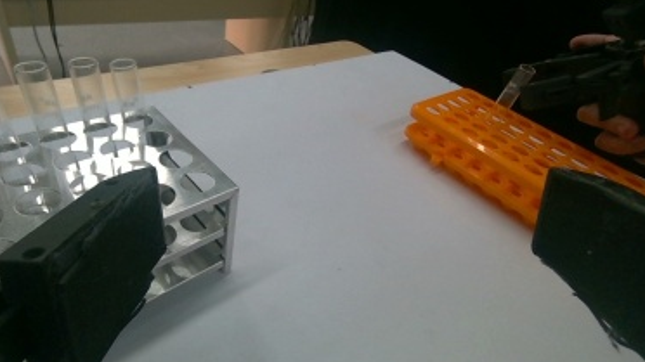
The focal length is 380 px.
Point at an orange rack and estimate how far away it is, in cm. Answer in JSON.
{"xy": [475, 137], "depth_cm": 36.9}
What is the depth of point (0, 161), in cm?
19.2
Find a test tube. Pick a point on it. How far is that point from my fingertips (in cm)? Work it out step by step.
Where the fingertips would meet: at (341, 179), depth ≈ 11.2 cm
Test tube: at (85, 73), depth ≈ 20.7 cm
Forward = object depth - fingertip depth = 20.7 - 11.2 = 9.5 cm
Right of the fingertips ≈ -13.3 cm
Down from the fingertips ≈ -5.7 cm
Distance = sqrt(forward^2 + right^2 + down^2) = sqrt(9.5^2 + (-13.3)^2 + (-5.7)^2) = 17.3 cm
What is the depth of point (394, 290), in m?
0.269
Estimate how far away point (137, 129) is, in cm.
23.5
